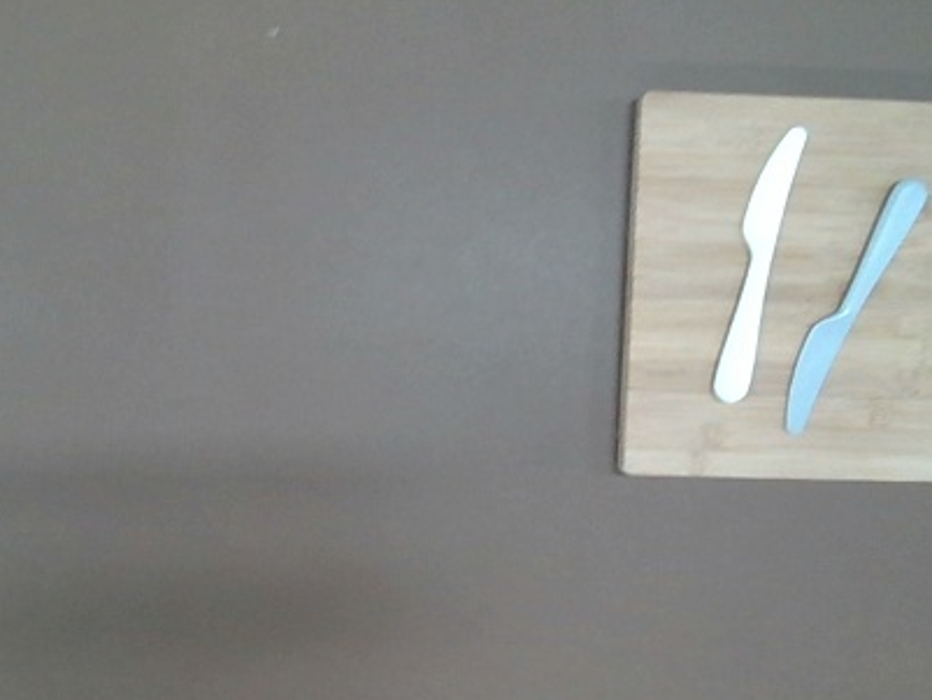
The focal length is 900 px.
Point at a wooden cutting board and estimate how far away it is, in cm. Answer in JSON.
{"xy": [916, 405], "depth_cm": 58.3}
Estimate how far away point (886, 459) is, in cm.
58.7
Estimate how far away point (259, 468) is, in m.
0.58
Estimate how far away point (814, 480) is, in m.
0.59
